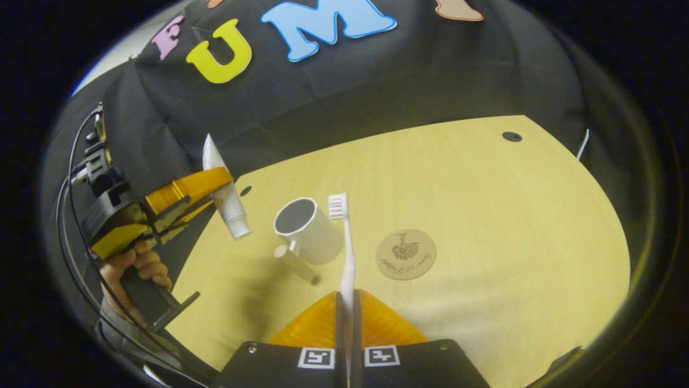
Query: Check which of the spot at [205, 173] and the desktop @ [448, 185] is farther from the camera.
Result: The desktop @ [448, 185] is more distant.
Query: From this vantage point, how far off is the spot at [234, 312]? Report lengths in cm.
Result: It's about 29.2 cm away.
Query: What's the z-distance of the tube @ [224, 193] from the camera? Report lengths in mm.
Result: The depth is 212 mm.
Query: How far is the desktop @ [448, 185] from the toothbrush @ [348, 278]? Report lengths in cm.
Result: I'd say 31.1 cm.
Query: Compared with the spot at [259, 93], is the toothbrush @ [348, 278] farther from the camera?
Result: Nope.
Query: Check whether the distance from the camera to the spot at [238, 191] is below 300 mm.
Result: Nope.
